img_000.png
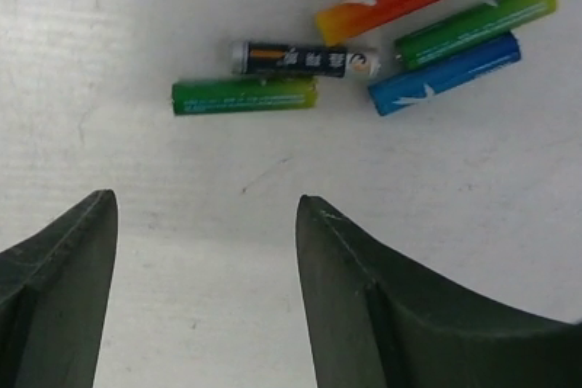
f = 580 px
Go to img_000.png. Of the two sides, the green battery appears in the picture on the right.
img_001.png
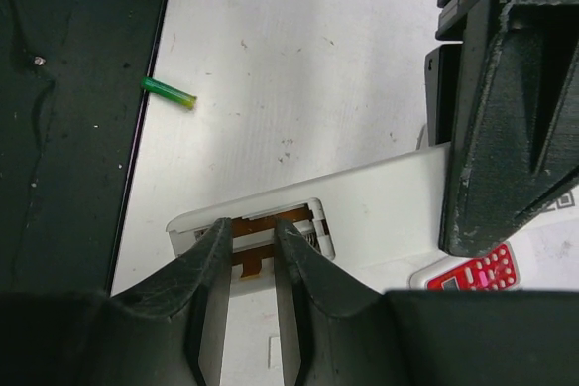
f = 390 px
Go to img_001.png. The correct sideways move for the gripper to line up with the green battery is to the left.
